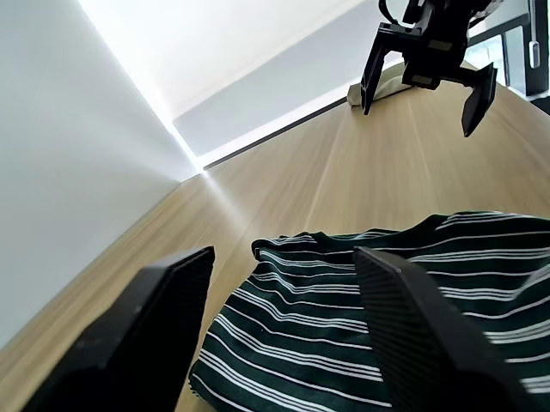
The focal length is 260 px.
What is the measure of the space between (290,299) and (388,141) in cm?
33.1

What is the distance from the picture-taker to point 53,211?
662 millimetres

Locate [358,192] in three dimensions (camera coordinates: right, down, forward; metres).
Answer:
(0.110, -0.043, 0.360)

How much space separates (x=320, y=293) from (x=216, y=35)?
0.898 m

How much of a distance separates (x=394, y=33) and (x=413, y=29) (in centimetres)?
2.3

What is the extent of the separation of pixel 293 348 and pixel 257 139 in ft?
2.896

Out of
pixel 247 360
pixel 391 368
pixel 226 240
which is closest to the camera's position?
pixel 391 368

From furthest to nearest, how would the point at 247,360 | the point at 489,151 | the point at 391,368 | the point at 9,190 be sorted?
1. the point at 9,190
2. the point at 489,151
3. the point at 247,360
4. the point at 391,368

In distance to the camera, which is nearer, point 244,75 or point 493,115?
point 493,115

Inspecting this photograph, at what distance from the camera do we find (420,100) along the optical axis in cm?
51.7

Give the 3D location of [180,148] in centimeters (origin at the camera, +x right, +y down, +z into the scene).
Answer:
(-38.8, -29.7, 101.6)

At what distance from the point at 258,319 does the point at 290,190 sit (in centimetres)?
26.7

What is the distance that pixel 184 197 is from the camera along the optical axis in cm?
77.1

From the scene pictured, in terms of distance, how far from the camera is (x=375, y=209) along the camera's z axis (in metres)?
0.313

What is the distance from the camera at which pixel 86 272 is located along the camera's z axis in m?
0.631

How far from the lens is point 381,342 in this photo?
0.258 feet

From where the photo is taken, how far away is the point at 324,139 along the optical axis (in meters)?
0.604

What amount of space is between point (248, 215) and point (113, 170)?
58.3 centimetres

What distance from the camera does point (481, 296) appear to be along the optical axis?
17.7 centimetres

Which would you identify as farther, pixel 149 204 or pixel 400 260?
pixel 149 204

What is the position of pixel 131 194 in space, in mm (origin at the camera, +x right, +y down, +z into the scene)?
(-472, -95, 834)

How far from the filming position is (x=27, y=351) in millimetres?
430

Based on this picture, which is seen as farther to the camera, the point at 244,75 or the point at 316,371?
the point at 244,75
